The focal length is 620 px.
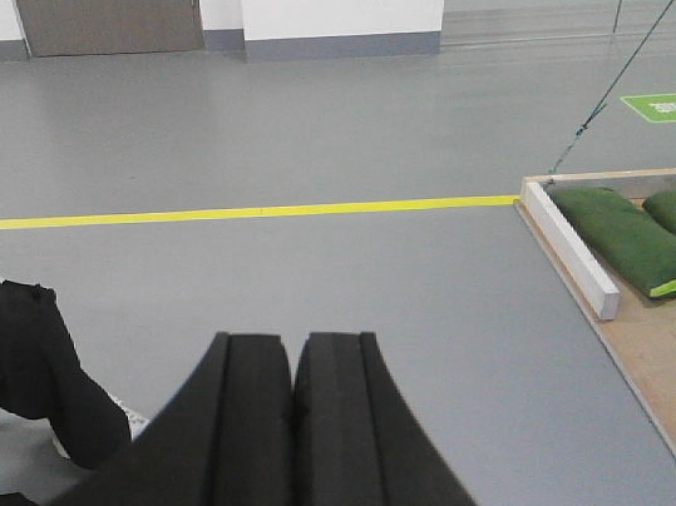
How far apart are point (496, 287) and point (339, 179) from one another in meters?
0.68

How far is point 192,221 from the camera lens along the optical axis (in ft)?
6.03

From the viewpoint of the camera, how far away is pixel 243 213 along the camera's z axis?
1866 mm

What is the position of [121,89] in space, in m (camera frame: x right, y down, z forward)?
(-1.000, -0.754, 2.776)

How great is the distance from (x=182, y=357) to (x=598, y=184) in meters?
1.24

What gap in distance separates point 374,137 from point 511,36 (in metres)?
1.34

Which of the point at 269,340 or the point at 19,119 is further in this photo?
the point at 19,119

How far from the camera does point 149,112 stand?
2.53m

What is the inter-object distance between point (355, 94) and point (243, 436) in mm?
2630

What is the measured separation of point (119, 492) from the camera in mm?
82

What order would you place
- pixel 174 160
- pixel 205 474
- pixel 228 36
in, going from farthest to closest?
pixel 228 36
pixel 174 160
pixel 205 474

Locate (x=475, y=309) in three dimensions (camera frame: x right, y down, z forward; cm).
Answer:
(32.0, 13.2, 148.7)

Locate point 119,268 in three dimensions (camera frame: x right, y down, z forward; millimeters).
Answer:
(-588, 43, 1645)

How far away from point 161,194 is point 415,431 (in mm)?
1963

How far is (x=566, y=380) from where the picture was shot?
51.60 inches

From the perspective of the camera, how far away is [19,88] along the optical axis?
111.20 inches

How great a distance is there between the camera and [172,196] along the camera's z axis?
77.28 inches

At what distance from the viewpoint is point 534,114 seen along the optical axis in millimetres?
2401

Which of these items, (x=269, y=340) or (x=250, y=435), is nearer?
(x=250, y=435)

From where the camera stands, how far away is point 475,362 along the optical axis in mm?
1353

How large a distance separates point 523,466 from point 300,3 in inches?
93.51

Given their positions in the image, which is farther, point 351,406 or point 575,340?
point 575,340

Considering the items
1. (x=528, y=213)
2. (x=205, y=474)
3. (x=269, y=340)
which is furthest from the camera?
(x=528, y=213)
